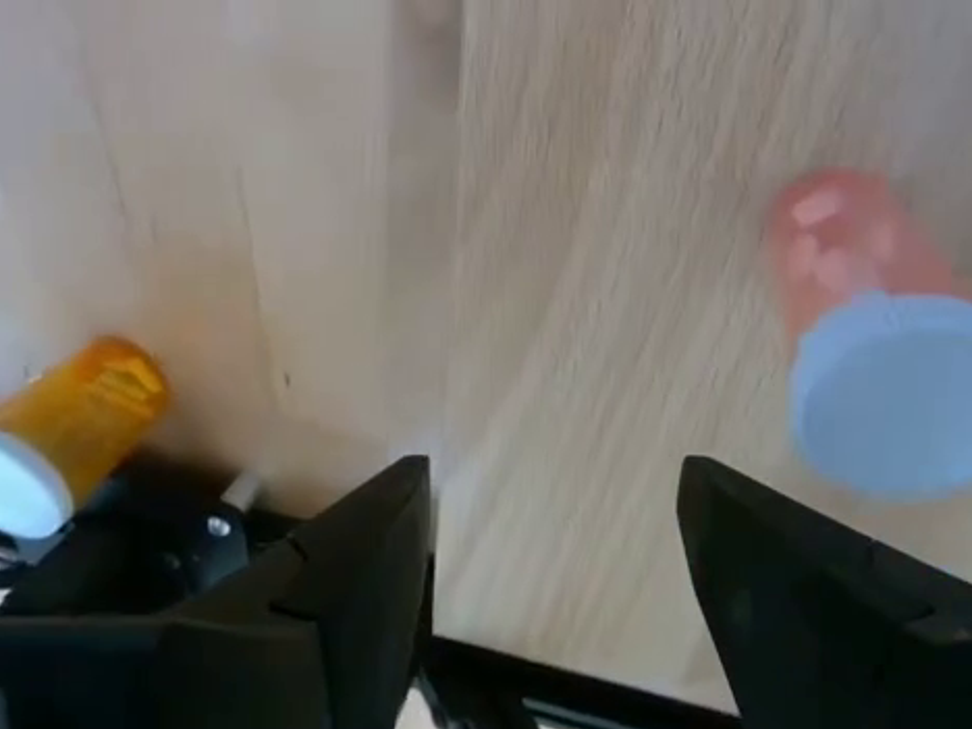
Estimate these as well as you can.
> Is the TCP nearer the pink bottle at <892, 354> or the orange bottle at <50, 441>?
pink bottle
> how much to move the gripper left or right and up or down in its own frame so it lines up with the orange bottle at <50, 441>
15.6 cm left, then 3.8 cm down
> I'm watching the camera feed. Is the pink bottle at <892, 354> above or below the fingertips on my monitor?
above
